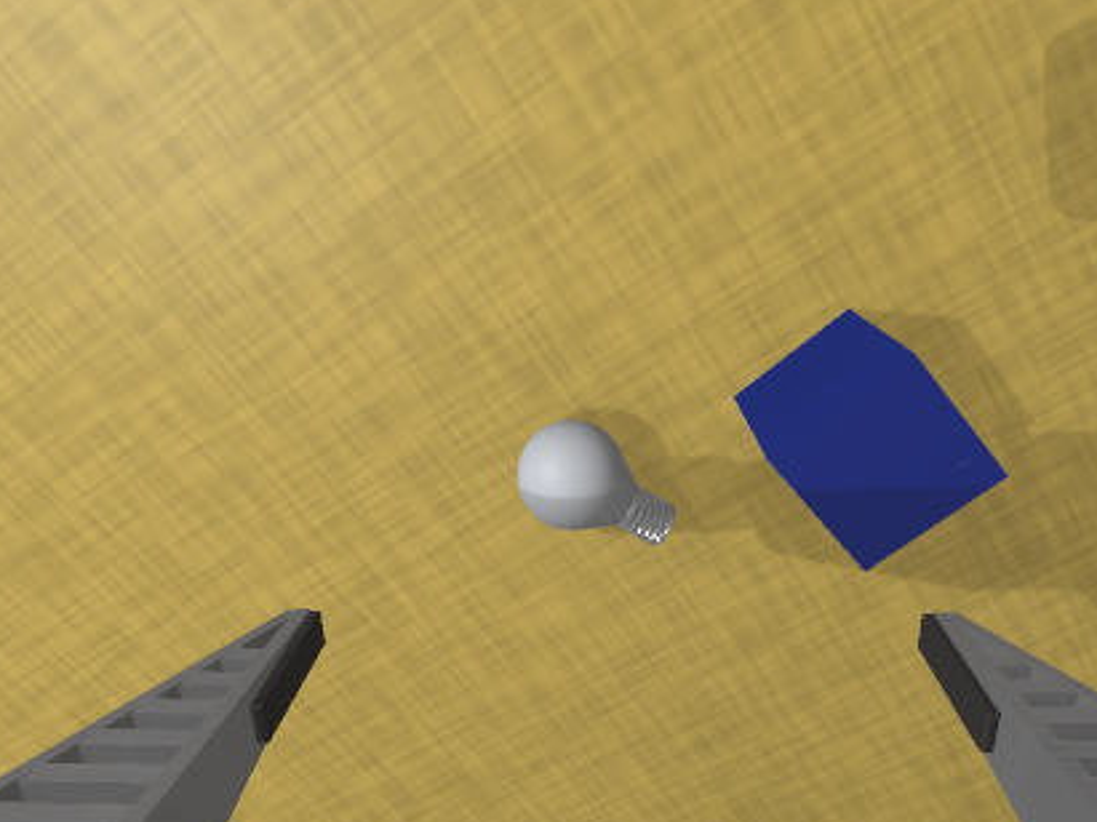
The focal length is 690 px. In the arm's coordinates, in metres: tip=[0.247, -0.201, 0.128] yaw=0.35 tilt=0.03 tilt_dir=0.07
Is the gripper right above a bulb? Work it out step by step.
Bulb: pixel (588, 484)
Spot straight below the gripper: (608, 480)
Gap right in the picture: about -0.005 m
Gap up in the picture: about 0.001 m
Picture right, in the arm's axes = (cos(yaw), sin(yaw)) = (cos(0.35), sin(0.35)) = (0.939, 0.343)
Picture up, in the arm's axes = (-sin(yaw), cos(yaw)) = (-0.343, 0.939)
Move = gap right * picture right + gap up * picture up = -0.005 * (0.939, 0.343) + 0.001 * (-0.343, 0.939) = (-0.005, -0.001) m
New position = tip + move = (0.247, -0.201) + (-0.005, -0.001) = (0.242, -0.202) m
Length of the move = sqrt((-0.005)^2 + (-0.001)^2) = 0.005 m
Lined up (within 0.02 m)? 0.005 < 0.02, so yes
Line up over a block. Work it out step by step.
Block: pixel (866, 439)
Spot straight below the gripper: (608, 480)
Gap right in the picture: about 0.054 m
Gap up in the picture: about 0.016 m
Picture right, in the arm's axes = (cos(yaw), sin(yaw)) = (cos(0.35), sin(0.35)) = (0.939, 0.343)
Picture up, in the arm's axes = (-sin(yaw), cos(yaw)) = (-0.343, 0.939)
Move = gap right * picture right + gap up * picture up = 0.054 * (0.939, 0.343) + 0.016 * (-0.343, 0.939) = (0.045, 0.034) m
New position = tip + move = (0.247, -0.201) + (0.045, 0.034) = (0.292, -0.167) m
Length of the move = sqrt(0.045^2 + 0.034^2) = 0.056 m
Lined up already (within 0.02 m)? 0.056 >= 0.02, so no
